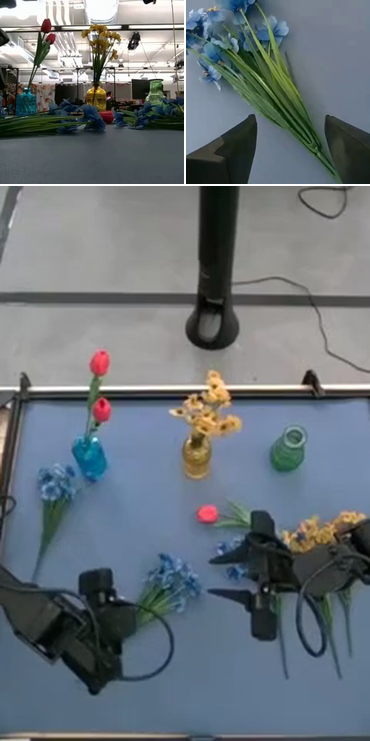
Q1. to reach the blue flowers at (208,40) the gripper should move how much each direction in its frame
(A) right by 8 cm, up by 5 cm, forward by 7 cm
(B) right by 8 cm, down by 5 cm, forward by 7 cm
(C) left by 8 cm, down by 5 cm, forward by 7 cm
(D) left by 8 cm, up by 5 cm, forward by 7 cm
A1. D

